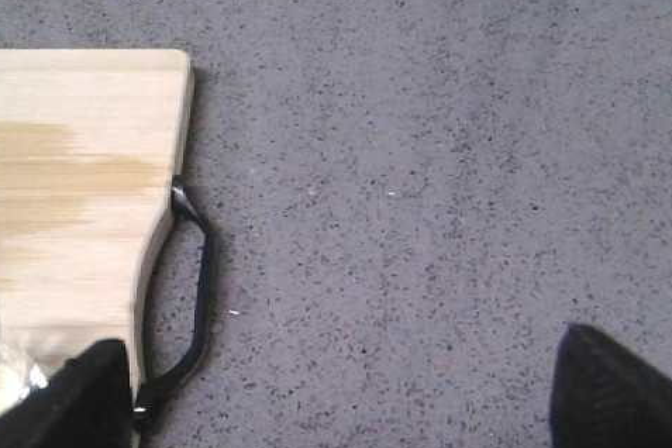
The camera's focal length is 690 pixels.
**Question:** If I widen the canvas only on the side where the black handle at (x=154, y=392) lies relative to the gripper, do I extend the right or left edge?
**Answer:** left

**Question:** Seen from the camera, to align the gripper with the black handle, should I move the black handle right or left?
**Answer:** right

